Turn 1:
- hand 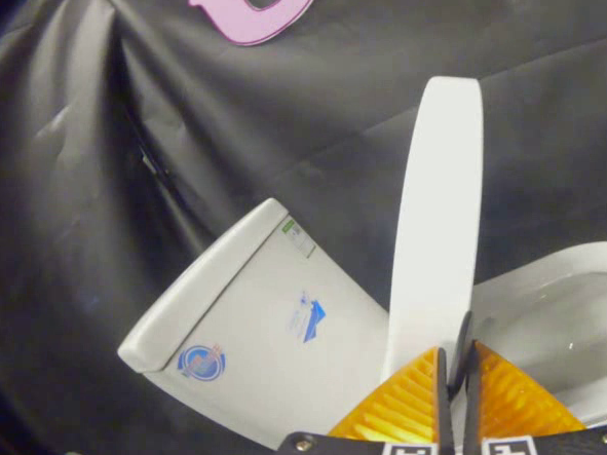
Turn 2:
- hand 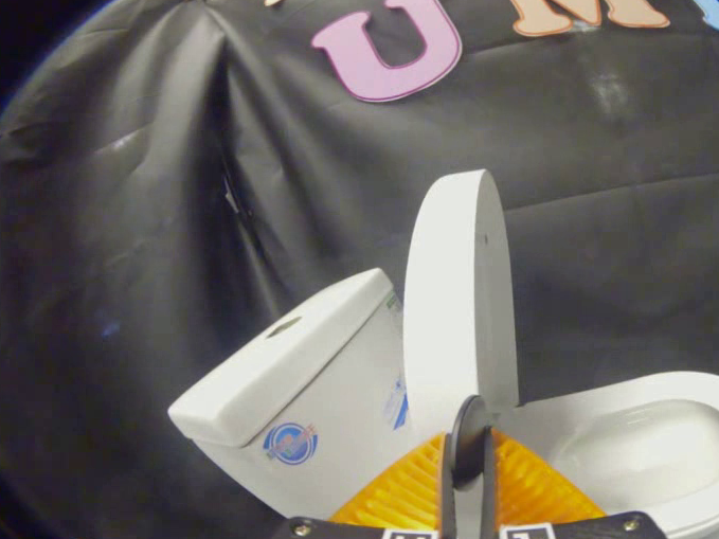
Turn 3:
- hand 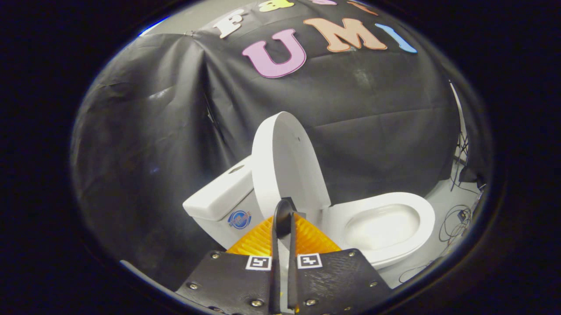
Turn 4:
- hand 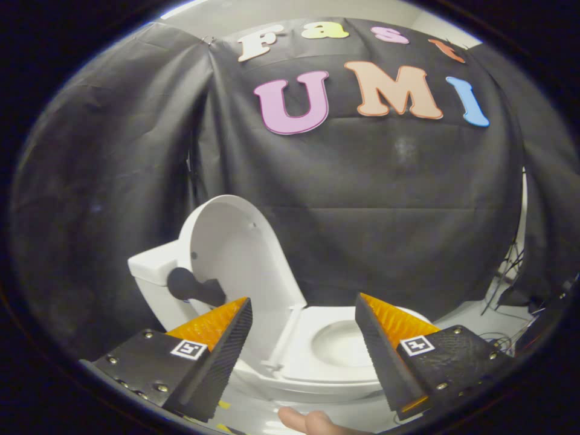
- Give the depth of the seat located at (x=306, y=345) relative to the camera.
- 17.4 inches
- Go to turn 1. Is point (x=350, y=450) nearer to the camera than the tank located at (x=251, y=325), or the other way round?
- point (x=350, y=450)
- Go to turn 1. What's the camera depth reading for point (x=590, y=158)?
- 19.6 inches
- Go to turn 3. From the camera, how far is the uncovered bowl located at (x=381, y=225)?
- 16.1 inches
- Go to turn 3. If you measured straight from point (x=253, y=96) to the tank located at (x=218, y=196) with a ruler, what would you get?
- 26.4 inches
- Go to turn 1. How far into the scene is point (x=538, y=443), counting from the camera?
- 2.0 inches
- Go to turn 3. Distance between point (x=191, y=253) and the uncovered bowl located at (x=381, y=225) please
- 34.5 inches
